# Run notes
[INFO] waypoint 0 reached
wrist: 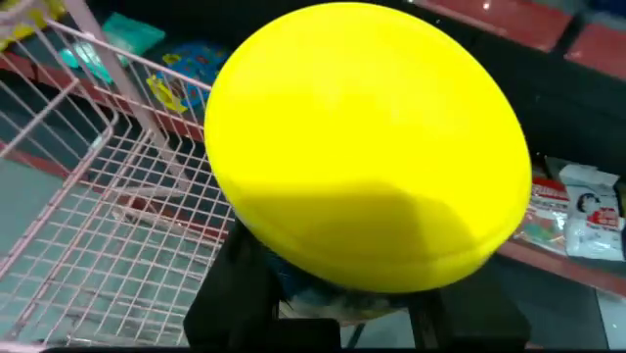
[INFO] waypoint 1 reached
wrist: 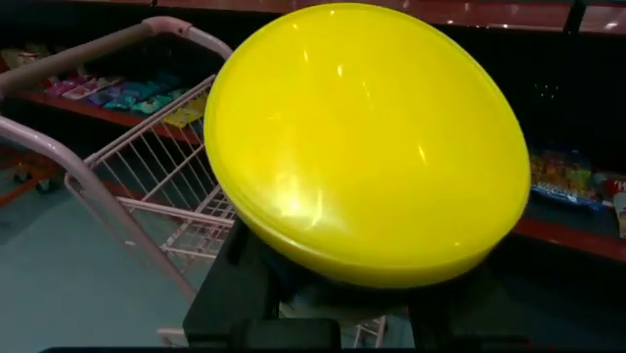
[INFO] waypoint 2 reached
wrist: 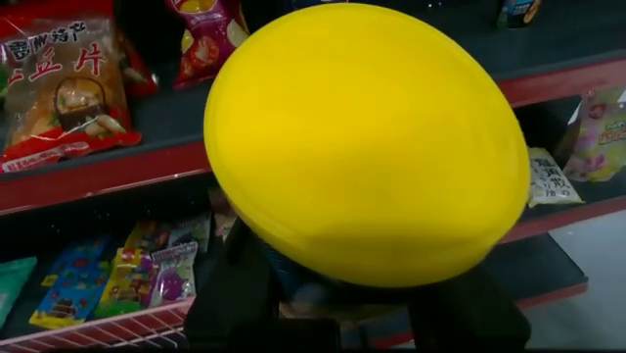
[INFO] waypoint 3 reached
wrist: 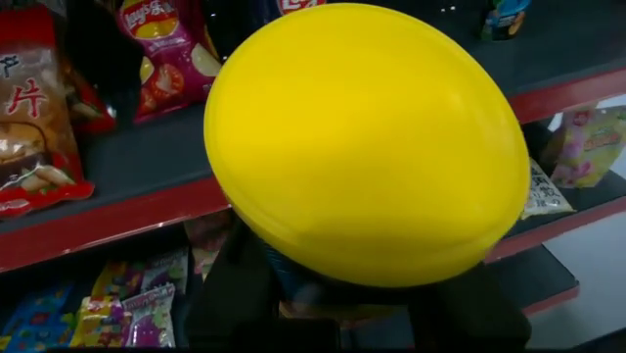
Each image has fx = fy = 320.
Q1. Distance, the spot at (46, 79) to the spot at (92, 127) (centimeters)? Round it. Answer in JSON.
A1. {"answer_cm": 9}

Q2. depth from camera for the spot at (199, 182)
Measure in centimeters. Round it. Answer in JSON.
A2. {"answer_cm": 36}

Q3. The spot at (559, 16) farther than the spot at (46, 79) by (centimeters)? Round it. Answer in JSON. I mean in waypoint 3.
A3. {"answer_cm": 20}

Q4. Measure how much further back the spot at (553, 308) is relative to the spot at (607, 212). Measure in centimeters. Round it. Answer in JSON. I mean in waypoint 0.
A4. {"answer_cm": 37}

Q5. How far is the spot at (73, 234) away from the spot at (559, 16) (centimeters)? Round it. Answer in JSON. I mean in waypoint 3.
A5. {"answer_cm": 85}

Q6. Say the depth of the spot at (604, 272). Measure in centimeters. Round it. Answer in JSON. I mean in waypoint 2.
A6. {"answer_cm": 120}

